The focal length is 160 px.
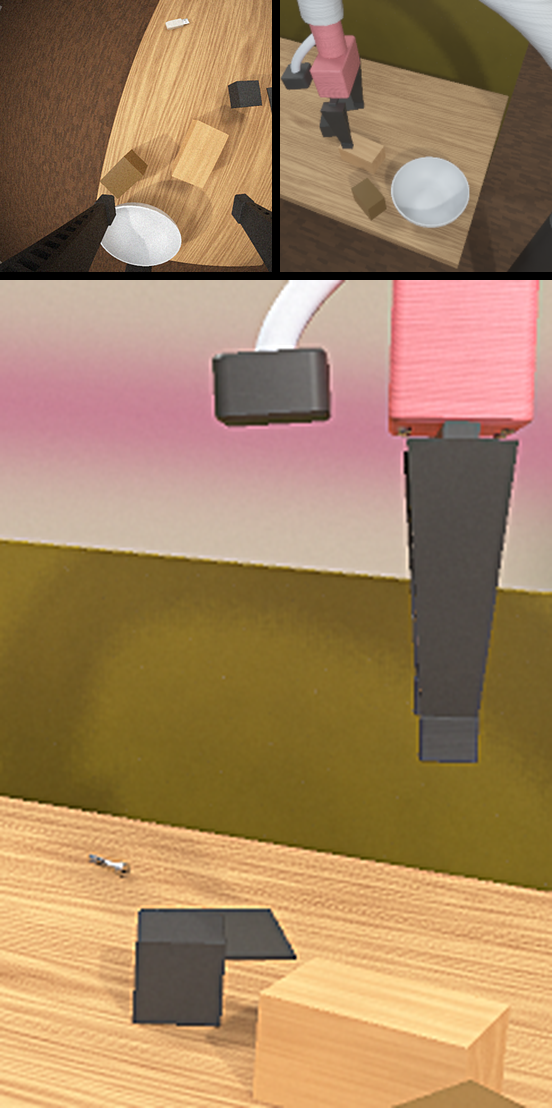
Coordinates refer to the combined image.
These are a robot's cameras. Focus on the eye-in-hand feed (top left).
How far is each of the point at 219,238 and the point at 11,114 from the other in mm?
1963

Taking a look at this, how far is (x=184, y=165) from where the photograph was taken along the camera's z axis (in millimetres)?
228

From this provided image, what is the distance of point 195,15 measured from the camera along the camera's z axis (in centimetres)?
23.5

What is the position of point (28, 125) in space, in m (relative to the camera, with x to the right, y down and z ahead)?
(-1.063, -0.099, 1.348)

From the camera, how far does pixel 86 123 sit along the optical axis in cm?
120.9

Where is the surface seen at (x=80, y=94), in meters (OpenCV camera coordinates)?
(-0.444, -0.315, 1.194)

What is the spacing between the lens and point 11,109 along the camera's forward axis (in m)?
1.388

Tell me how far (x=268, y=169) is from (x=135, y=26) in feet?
4.094

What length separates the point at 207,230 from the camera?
0.924 ft

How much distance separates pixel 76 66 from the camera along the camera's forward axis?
1175mm

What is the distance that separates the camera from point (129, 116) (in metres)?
0.283

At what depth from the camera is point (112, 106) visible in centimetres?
115.3

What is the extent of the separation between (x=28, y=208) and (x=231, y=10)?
2282 mm

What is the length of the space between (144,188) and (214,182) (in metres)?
0.133

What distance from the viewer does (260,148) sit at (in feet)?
0.790

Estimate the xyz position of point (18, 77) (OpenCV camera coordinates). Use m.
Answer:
(-1.261, -0.587, 1.326)

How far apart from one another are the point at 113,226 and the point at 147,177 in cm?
13.4

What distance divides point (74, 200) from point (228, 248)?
134.9 cm
